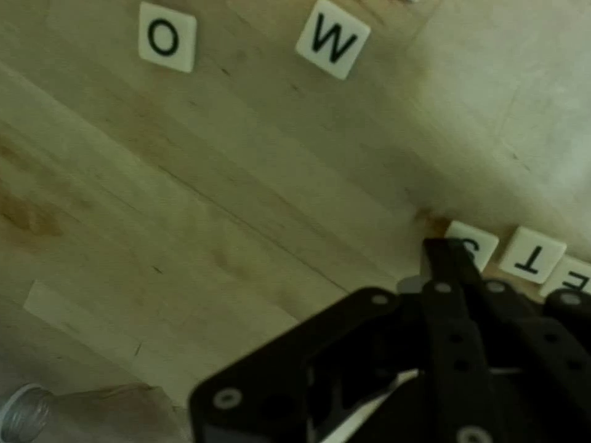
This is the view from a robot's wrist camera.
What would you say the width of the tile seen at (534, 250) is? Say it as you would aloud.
Two centimetres

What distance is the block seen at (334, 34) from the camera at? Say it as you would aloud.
Fourteen centimetres

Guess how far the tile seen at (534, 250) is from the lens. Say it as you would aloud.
Seventeen centimetres

